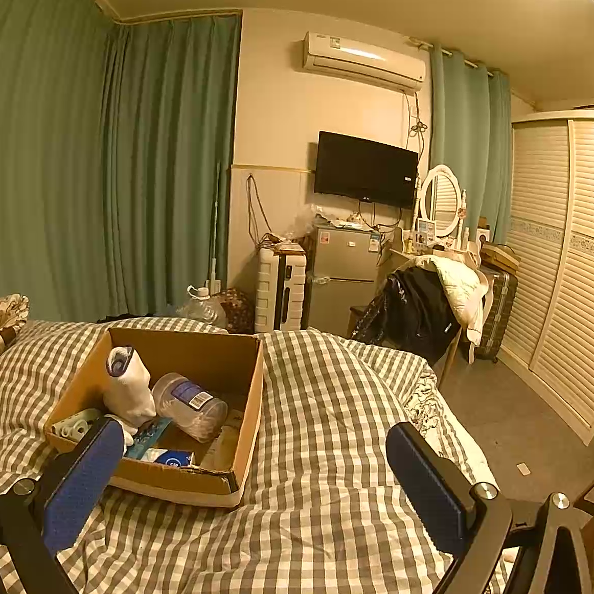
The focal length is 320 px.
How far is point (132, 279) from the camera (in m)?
2.244
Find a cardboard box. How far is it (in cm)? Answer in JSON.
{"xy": [224, 364], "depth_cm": 42.1}
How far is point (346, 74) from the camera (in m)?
1.594
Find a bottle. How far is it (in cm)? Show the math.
Pixel: (181, 401)
Opposite edges: (176, 424), (200, 386)
Size in pixels = √((200 − 176)² + (424 − 386)²) = 45 px
Real size ≈ 5.7 cm
Distance from the camera = focal length × real size / size in pixels = 320 × 5.7 / 45 = 40.5 cm
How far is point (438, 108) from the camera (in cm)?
159.9
